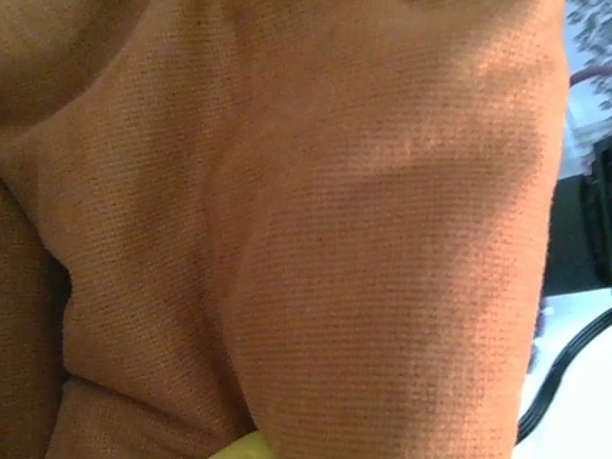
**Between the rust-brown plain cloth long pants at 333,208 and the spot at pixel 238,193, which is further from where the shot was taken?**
The spot at pixel 238,193.

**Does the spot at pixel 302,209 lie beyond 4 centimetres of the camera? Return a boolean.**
True

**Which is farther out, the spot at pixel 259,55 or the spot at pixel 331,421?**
The spot at pixel 259,55.

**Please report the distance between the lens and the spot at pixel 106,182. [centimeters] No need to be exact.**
10 centimetres.

